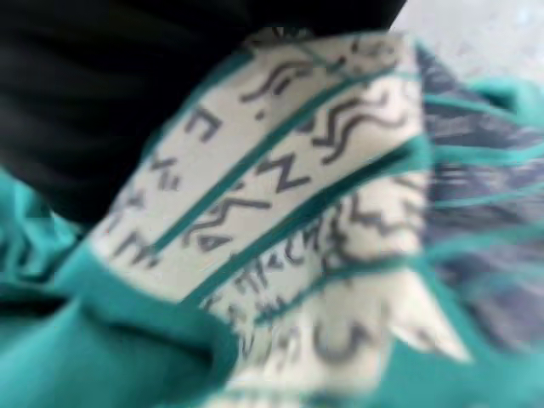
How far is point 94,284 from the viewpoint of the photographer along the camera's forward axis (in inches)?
2.41

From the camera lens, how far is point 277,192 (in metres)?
0.06

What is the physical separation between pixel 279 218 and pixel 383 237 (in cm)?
2.3

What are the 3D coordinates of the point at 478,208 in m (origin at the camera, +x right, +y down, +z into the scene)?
(0.050, -0.002, 0.061)

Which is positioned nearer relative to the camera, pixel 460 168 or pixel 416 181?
pixel 416 181

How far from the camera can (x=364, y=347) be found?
60 mm

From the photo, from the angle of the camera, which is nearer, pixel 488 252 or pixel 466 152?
pixel 488 252

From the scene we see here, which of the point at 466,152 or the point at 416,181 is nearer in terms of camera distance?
the point at 416,181

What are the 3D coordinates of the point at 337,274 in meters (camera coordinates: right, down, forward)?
(0.016, 0.012, 0.054)

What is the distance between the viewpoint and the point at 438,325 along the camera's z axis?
39 millimetres

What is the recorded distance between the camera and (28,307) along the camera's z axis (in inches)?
2.53

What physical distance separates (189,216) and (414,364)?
2.49 inches

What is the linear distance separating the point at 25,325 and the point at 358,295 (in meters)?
0.07

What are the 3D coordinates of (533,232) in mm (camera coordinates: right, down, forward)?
(55, 3, 53)

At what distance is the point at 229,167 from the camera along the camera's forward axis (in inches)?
2.29

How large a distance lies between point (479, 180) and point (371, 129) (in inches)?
1.40

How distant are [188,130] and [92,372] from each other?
56 mm

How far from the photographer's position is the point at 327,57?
0.05m

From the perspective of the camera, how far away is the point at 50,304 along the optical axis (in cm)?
6.4

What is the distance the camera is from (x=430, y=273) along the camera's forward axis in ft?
0.14
